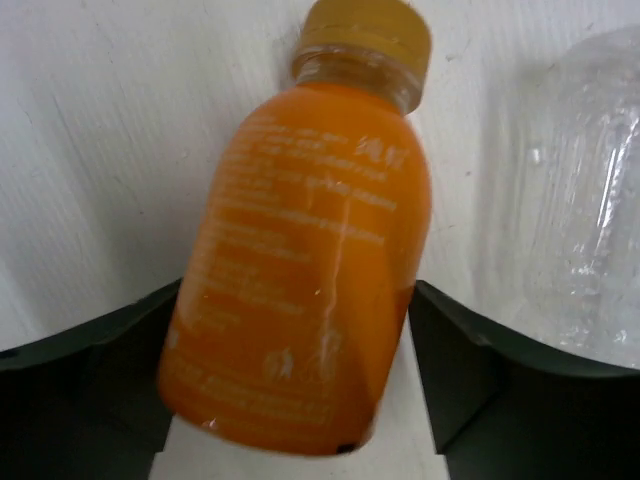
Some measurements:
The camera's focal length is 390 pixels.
- Estimate depth: the spot at (50, 238). Roughly is fine.
- 14 centimeters.
- how far away is the spot at (148, 209) from the camera in this shot
Roughly is fine.
- 15 centimeters.
- between the spot at (510, 129) and the spot at (372, 85) which is further from camera
- The spot at (510, 129).
- How distant is the spot at (148, 209) from the spot at (130, 38)? Roughly is fine.
- 6 centimeters.
- How far away from the viewer does the spot at (517, 267) sit? Roughly is fine.
- 16 centimeters.
- If I drew a straight line from the spot at (372, 85) to the spot at (517, 267), how long would it be? Roughly is fine.
- 10 centimeters.
- Report the point-to-point distance between the spot at (50, 238) and the spot at (510, 129). Roughly is fine.
- 18 centimeters.
